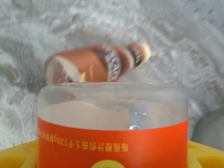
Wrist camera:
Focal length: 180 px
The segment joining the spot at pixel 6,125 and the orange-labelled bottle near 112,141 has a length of 189mm.
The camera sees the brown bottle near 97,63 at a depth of 202mm.
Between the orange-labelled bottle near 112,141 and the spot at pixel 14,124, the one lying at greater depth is the spot at pixel 14,124.
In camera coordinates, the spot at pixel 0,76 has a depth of 212mm.
